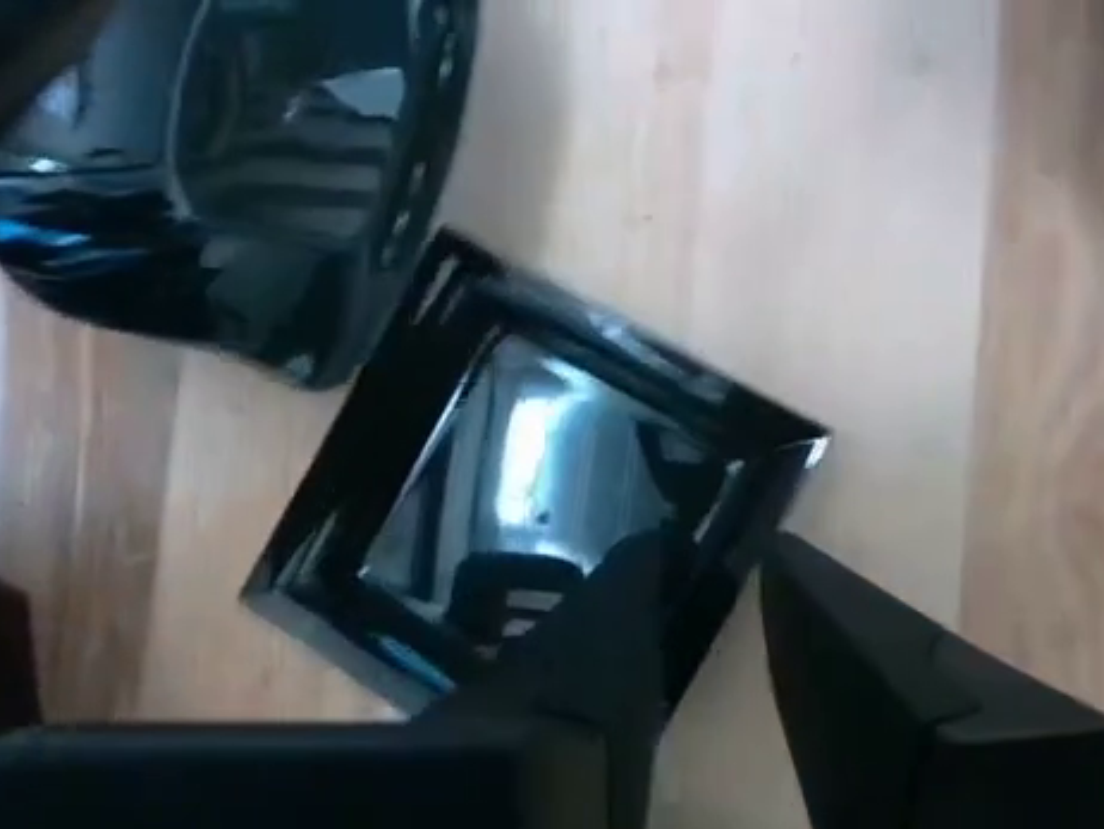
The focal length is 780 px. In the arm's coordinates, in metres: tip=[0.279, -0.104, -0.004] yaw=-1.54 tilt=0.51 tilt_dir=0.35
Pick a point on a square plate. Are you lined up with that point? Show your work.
Square plate: at (500, 505)
Going straight down, the gripper lands at: (721, 571)
Gap right in the image ≈ -0.035 m
Gap up in the image ≈ 0.010 m
Image right, in the arm's axes = (cos(yaw), sin(yaw)) = (cos(-1.54), sin(-1.54)) = (0.031, -1.000)
Image up, in the arm's axes = (-sin(yaw), cos(yaw)) = (1.000, 0.031)
Move = gap right · image right + gap up · image up = -0.035 · (0.031, -1.000) + 0.010 · (1.000, 0.031) = (0.009, 0.035) m
Goal = tip + move = (0.279, -0.104) + (0.009, 0.035) = (0.288, -0.069) m
Distance to move = √(0.009² + 0.035²) = 0.036 m
Lined up (within 0.02 m)? 0.036 ≥ 0.02, so no
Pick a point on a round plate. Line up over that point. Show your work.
Round plate: at (237, 192)
Going straight down, the gripper lands at: (721, 571)
Gap right in the image ≈ -0.066 m
Gap up in the image ≈ 0.054 m
Image right, in the arm's axes = (cos(yaw), sin(yaw)) = (cos(-1.54), sin(-1.54)) = (0.031, -1.000)
Image up, in the arm's axes = (-sin(yaw), cos(yaw)) = (1.000, 0.031)
Move = gap right · image right + gap up · image up = -0.066 · (0.031, -1.000) + 0.054 · (1.000, 0.031) = (0.052, 0.068) m
Goal = tip + move = (0.279, -0.104) + (0.052, 0.068) = (0.331, -0.036) m
Distance to move = √(0.052² + 0.068²) = 0.086 m
Lined up already (within 0.02 m)? 0.086 ≥ 0.02, so no
